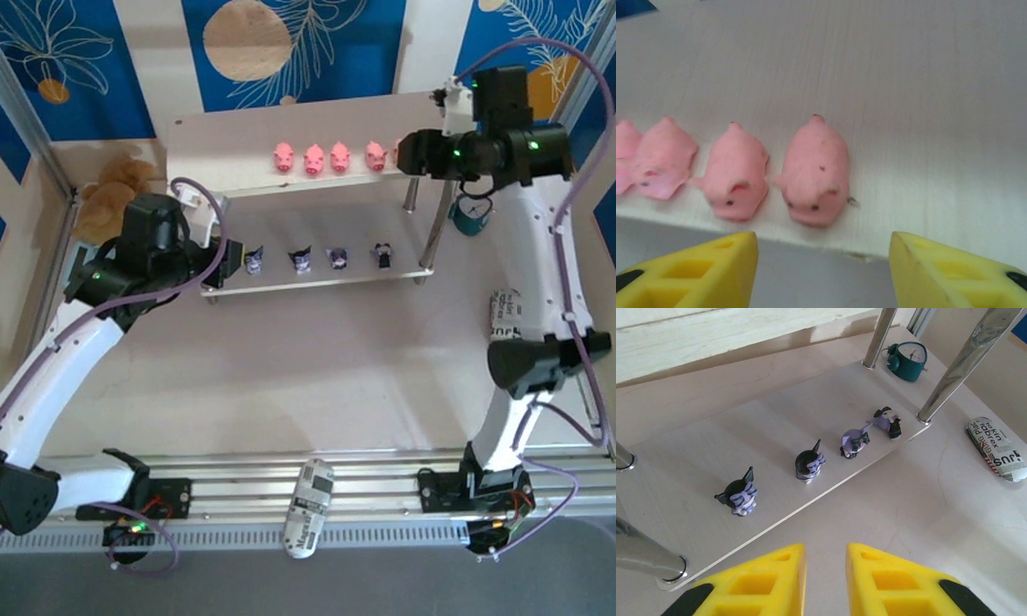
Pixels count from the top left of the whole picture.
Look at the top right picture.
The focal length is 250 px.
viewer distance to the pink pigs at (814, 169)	11 cm
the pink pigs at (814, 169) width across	3 cm
